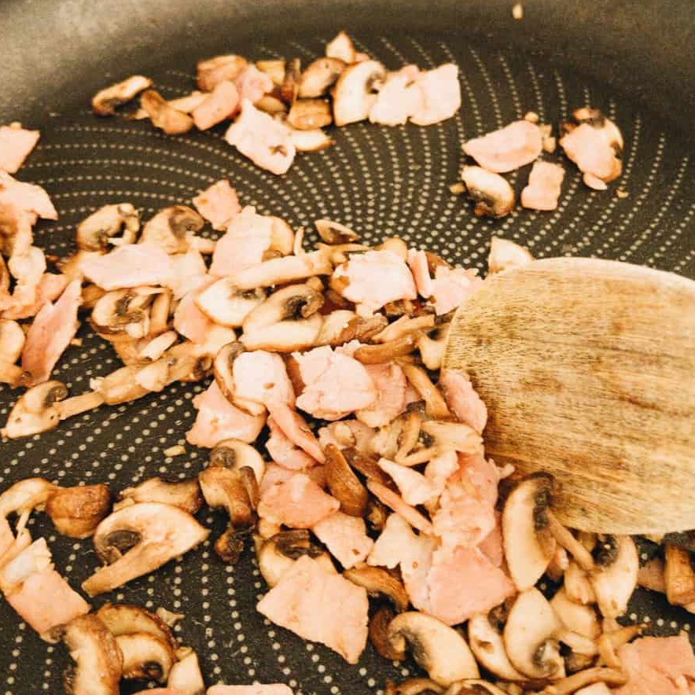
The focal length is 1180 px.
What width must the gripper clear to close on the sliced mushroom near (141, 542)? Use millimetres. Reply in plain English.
18mm or so.
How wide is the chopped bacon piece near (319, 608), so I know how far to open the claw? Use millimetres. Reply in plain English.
It's about 19mm across.
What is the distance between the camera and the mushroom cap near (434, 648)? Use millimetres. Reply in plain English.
Roughly 295mm.
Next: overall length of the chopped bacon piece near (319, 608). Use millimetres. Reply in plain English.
That's around 26mm.
